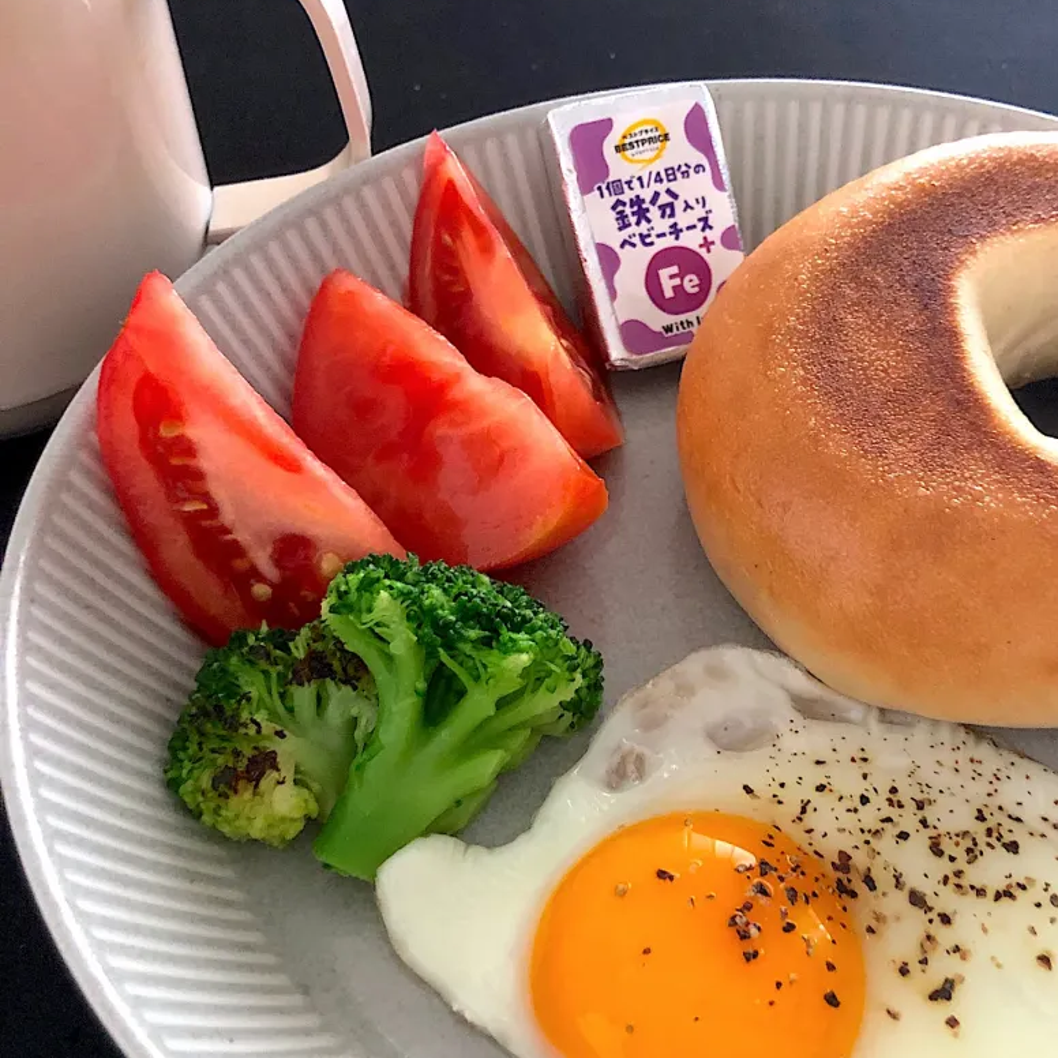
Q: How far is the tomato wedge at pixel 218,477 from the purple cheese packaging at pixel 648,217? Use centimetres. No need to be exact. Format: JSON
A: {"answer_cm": 9}
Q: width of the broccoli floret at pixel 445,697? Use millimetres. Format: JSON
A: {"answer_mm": 36}
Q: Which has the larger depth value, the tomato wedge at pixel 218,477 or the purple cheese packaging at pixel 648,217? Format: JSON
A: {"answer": "purple cheese packaging"}
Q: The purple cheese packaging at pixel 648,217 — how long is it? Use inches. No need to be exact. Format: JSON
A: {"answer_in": 2}
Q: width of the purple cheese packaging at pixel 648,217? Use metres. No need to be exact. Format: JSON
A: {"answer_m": 0.03}
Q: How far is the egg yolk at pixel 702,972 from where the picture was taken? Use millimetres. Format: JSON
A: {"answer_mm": 244}
